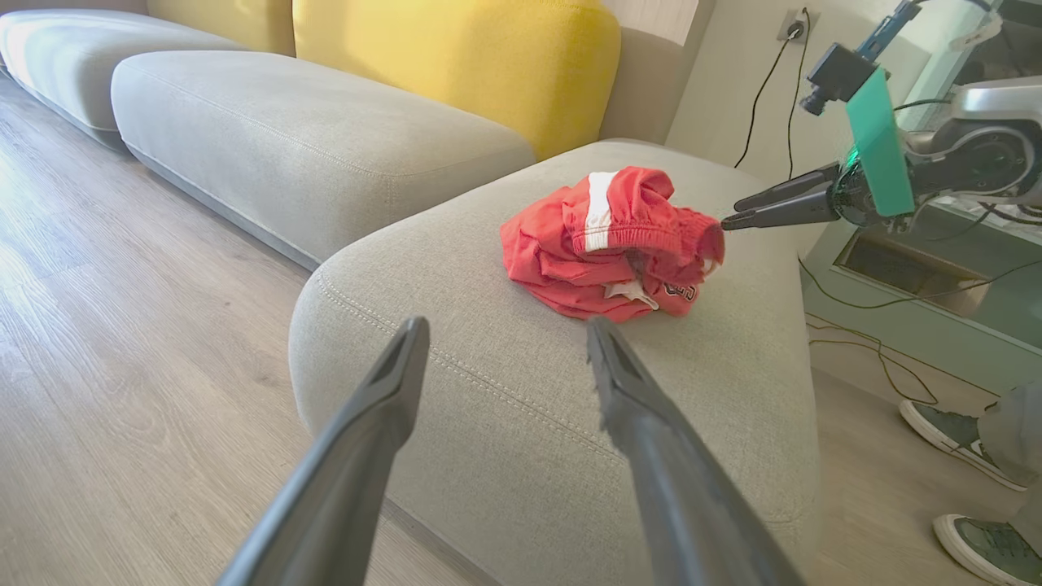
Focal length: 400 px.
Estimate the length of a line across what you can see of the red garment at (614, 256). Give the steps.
Physical size ≈ 13.9 cm
Endpoints: (605, 172), (621, 321)
Size in pixels = √((621 − 605)² + (321 − 172)²) = 150 px
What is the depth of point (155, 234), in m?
0.985
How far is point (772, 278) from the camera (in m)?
0.536
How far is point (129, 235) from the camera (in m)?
0.960
